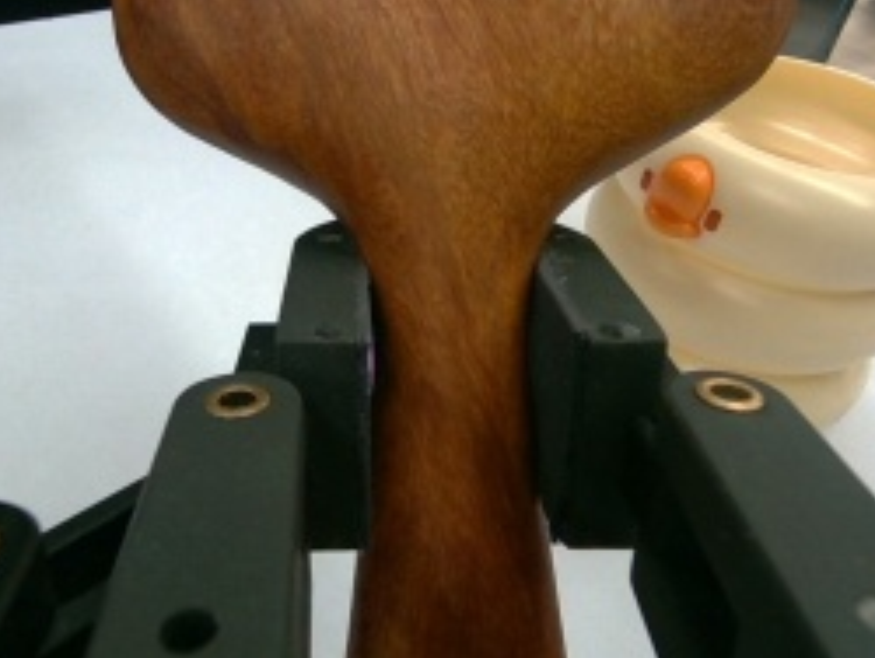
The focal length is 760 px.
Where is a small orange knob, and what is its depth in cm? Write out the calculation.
Pixel: (680, 187)
Opposite edges: (679, 159), (679, 236)
Span in pixels = 236 - 159 = 77 px
Real span ≈ 2.1 cm
Depth = focal length * real span / span in pixels = 760 * 2.1 / 77 = 20.7 cm
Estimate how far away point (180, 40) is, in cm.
7.9
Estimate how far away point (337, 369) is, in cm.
7.2
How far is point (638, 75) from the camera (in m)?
0.07
